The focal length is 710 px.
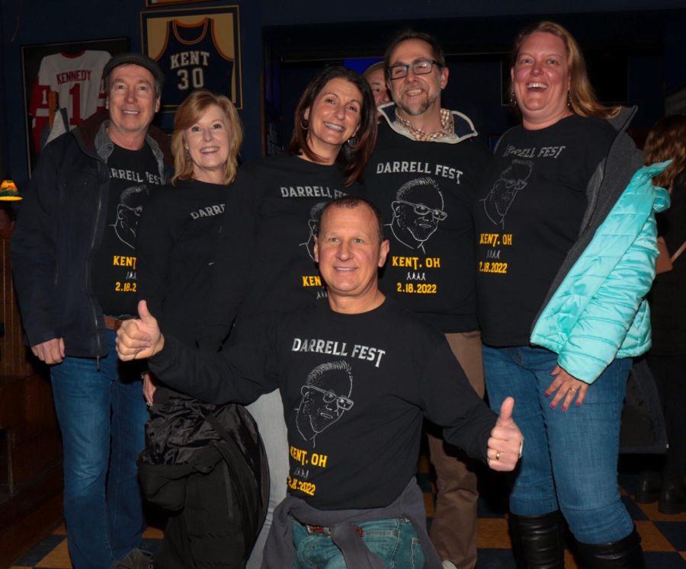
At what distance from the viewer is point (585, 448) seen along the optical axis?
2.10m

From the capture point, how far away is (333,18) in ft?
19.8

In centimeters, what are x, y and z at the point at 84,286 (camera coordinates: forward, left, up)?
(259, 94, -1)

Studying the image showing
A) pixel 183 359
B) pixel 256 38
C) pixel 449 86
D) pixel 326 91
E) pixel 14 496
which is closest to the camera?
pixel 183 359

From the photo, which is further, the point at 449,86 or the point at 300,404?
the point at 449,86

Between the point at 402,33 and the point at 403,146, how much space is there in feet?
1.44

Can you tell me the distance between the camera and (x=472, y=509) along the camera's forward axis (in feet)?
8.66

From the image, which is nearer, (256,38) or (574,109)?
(574,109)

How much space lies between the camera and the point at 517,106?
243 centimetres

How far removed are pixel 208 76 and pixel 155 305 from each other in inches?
161

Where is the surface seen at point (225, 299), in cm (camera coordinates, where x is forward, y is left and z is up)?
(230, 38, -5)

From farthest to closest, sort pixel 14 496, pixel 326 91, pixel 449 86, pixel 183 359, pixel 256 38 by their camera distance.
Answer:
pixel 449 86, pixel 256 38, pixel 14 496, pixel 326 91, pixel 183 359

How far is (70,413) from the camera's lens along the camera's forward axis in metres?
2.61

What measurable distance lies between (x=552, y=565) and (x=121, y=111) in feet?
7.36

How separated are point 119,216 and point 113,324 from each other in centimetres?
40

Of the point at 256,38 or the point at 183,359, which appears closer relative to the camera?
the point at 183,359

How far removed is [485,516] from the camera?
353cm

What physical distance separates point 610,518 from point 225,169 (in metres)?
1.79

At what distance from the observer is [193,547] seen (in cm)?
218

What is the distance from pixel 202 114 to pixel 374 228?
0.96 meters

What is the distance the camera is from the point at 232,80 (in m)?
6.13

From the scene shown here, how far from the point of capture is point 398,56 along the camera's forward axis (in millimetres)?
2570

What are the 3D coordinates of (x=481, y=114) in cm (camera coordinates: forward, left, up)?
(1027, -199, 245)
